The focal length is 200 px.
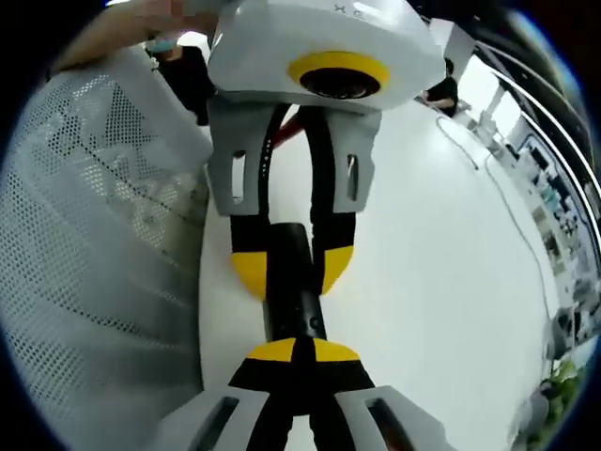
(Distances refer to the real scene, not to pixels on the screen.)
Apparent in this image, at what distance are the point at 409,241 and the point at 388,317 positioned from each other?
3.61 inches

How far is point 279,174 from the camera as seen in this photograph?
0.218 meters

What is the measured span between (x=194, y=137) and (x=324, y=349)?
23.7 cm

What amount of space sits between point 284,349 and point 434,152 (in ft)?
1.521

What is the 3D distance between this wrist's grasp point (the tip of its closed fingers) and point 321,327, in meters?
0.010

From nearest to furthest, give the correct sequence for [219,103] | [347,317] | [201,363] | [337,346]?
1. [219,103]
2. [337,346]
3. [201,363]
4. [347,317]

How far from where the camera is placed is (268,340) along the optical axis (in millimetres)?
133

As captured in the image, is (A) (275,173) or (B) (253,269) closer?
(B) (253,269)

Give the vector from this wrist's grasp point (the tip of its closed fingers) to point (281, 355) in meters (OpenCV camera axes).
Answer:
(-0.021, -0.001, -0.044)

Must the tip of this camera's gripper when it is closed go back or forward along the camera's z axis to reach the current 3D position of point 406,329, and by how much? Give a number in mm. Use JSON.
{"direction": "forward", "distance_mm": 21}

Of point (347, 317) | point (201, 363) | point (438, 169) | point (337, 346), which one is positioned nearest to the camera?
point (337, 346)

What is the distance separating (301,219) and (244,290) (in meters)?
0.086

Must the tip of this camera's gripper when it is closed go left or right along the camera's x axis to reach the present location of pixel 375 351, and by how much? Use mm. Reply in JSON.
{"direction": "right", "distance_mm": 50}

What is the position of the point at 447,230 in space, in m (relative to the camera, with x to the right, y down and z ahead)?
(0.201, -0.015, 0.218)

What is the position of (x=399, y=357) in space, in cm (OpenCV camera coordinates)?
(8.6, 10.0, 13.5)

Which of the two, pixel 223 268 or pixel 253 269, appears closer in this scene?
pixel 253 269

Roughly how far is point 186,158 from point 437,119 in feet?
2.732

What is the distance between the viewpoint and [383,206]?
217 mm

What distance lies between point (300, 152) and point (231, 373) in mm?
255

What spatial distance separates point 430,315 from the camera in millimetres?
157

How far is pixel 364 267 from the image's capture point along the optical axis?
0.174 meters

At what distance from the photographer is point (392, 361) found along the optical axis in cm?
13.3

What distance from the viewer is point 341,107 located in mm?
81

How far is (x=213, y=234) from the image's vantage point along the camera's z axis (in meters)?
0.170

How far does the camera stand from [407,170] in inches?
10.51

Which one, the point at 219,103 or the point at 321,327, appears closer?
the point at 219,103

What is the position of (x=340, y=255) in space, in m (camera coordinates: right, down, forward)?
(0.027, 0.009, 0.131)
